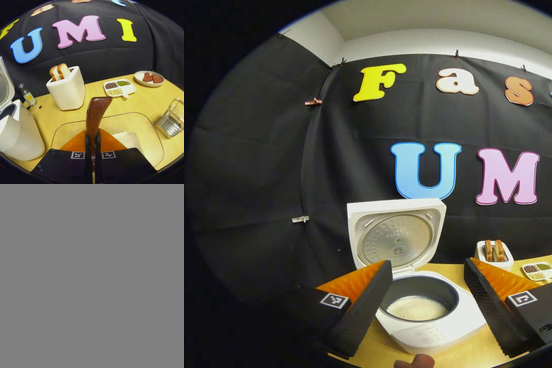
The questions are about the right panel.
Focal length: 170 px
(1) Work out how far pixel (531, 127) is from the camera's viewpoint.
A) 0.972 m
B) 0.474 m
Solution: B
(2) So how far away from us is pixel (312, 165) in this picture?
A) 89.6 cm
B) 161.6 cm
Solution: A
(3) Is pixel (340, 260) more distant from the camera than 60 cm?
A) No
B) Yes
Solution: B
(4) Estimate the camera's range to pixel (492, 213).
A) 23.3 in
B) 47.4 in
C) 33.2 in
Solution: A
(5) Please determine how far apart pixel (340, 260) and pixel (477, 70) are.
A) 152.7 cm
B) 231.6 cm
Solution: A
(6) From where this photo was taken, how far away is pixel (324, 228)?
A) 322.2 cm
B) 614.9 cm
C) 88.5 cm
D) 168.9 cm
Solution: C
